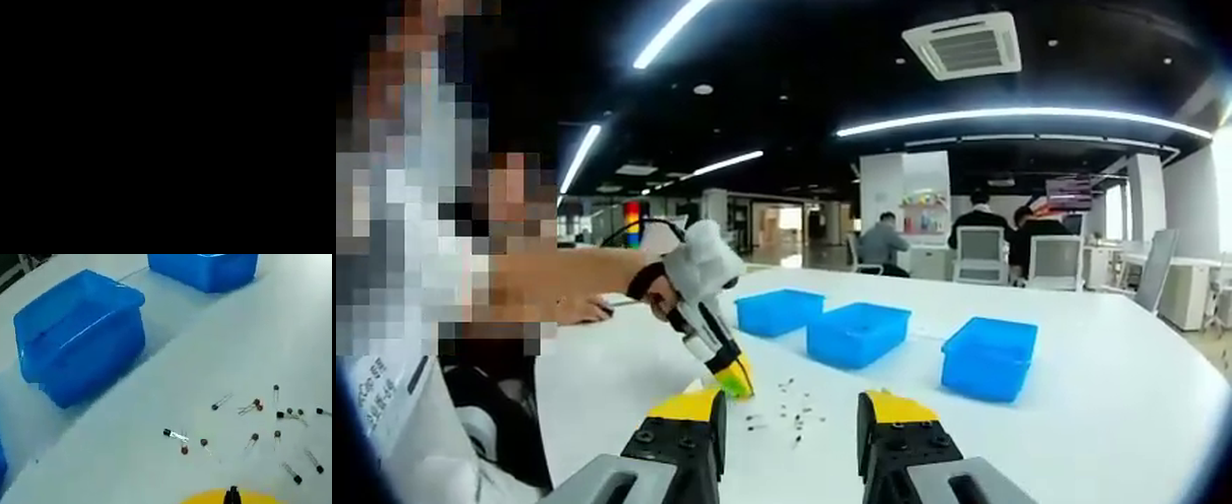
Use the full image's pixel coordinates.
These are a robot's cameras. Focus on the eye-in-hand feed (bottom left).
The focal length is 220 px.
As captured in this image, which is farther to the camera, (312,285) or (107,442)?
(312,285)

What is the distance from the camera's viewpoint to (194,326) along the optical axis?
9.10 inches

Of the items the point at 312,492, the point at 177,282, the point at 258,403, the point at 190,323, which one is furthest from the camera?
the point at 177,282

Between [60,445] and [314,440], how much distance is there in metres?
0.209

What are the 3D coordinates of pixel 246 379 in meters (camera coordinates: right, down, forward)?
(0.069, 0.000, 0.175)

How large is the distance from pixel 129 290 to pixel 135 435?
13.2 cm

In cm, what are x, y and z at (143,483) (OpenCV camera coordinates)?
(-1.9, 7.0, 13.5)

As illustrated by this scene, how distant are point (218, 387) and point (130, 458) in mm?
91

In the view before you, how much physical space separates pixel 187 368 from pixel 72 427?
0.383 ft

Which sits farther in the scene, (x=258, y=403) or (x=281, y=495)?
(x=258, y=403)

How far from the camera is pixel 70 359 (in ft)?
0.534

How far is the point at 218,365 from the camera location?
0.190 meters

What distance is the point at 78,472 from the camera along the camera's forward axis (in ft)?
0.484

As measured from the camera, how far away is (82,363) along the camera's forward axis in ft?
0.573

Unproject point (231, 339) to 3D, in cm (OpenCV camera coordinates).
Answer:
(6.6, -4.1, 20.9)

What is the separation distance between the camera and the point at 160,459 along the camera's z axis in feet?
0.473

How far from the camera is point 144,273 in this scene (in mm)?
352

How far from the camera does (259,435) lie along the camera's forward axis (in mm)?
141

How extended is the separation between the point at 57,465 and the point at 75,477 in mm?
23

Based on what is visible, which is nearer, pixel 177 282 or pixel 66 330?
pixel 66 330

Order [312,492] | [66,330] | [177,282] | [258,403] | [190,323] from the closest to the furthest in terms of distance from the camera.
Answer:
[312,492] → [258,403] → [190,323] → [66,330] → [177,282]

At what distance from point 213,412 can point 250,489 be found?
0.065 metres

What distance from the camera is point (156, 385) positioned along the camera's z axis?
0.186 m
